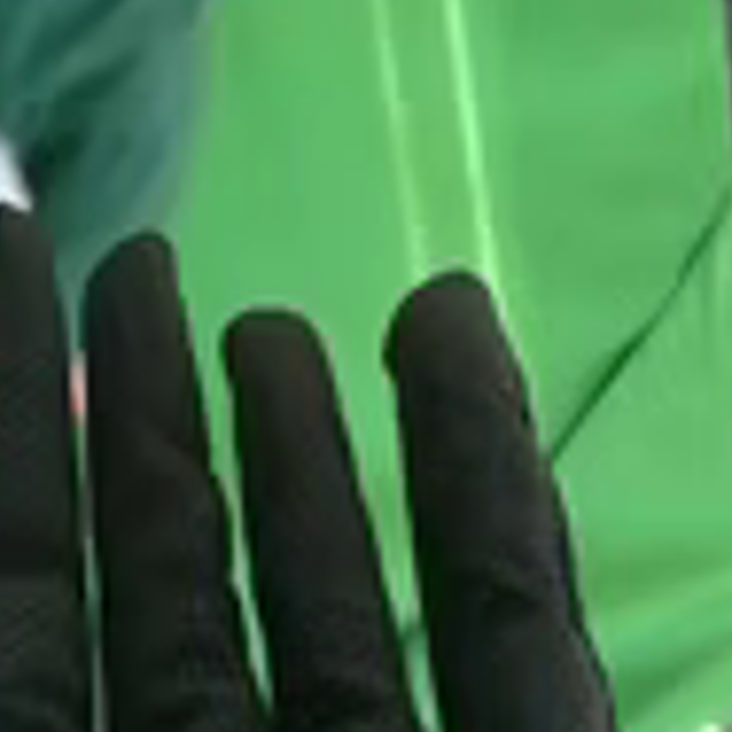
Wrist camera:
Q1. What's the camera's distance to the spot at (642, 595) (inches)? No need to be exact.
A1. 56 in.

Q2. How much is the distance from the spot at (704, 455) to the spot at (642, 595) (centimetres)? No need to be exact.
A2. 16 cm.

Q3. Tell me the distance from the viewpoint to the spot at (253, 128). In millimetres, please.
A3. 1399 mm.

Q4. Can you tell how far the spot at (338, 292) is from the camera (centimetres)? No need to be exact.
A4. 142 cm.

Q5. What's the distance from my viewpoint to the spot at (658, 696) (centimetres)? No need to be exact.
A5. 144 cm.

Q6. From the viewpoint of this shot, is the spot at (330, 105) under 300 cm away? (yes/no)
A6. Yes.

